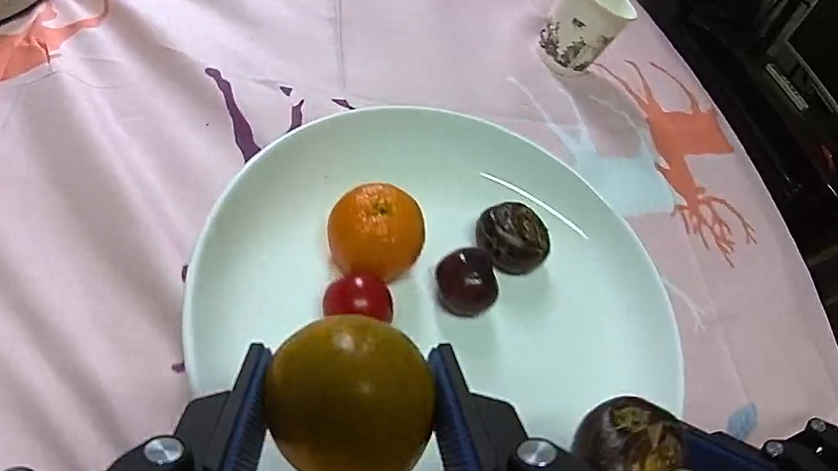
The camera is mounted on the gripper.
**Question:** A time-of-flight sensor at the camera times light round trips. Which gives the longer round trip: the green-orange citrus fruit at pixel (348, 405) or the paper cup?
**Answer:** The paper cup

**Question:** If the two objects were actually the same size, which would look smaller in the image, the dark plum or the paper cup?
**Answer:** The paper cup

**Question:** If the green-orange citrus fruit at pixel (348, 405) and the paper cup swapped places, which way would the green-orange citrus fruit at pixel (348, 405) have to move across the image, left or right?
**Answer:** Right

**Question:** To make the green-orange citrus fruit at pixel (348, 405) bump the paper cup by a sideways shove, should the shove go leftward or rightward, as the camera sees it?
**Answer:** Rightward

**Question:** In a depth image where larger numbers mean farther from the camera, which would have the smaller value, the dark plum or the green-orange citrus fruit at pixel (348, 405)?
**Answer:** The green-orange citrus fruit

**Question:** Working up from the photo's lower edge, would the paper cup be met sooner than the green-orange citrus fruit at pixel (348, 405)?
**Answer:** No

